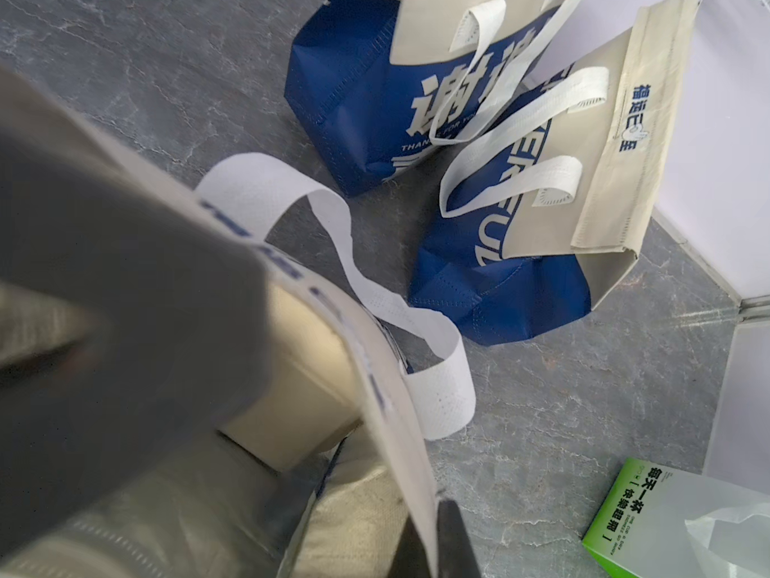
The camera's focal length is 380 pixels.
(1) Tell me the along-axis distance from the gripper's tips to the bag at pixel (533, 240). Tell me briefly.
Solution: About 17.7 centimetres, forward only.
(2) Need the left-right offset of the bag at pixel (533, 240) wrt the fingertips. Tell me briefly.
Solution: 6.6 centimetres to the right or so.
